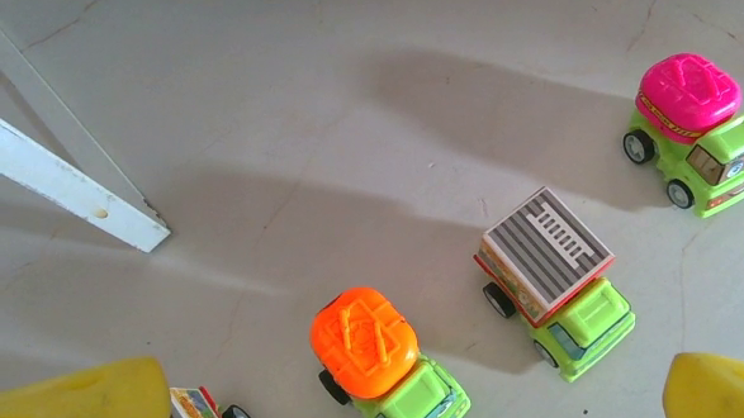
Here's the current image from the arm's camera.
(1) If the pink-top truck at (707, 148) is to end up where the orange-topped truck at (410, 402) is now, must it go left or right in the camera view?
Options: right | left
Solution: left
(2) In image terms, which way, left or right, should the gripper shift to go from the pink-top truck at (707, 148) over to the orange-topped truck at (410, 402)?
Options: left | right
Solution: left
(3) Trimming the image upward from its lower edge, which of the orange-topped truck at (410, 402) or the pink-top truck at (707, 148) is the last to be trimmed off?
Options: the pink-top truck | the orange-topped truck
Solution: the pink-top truck
